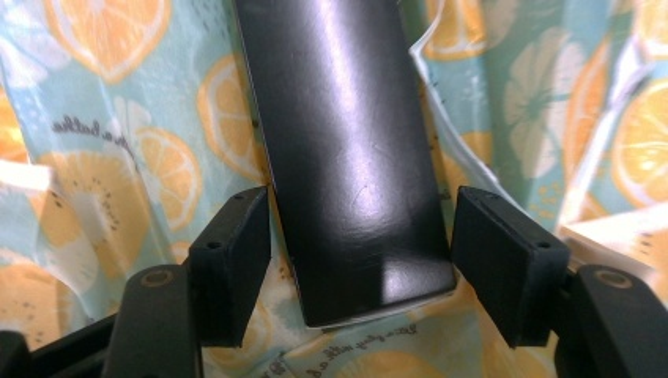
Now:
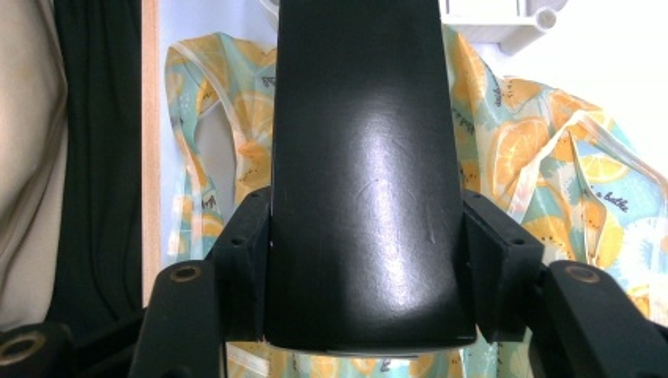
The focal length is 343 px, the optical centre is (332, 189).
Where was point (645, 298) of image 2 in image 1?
out of view
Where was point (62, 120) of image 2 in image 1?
out of view
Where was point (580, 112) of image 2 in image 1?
out of view
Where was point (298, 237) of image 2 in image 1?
moved
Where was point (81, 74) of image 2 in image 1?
out of view
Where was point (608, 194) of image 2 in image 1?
out of view
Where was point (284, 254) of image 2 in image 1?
moved
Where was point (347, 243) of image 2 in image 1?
moved
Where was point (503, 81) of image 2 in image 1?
out of view
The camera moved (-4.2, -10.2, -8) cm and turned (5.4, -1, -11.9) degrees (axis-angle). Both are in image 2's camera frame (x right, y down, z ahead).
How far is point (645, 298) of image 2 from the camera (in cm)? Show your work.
Match in image 1: out of view, so can't triangulate
Depth ≈ 18.7 cm
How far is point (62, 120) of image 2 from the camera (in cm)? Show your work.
Match in image 1: out of view, so can't triangulate
Depth ≈ 29.8 cm
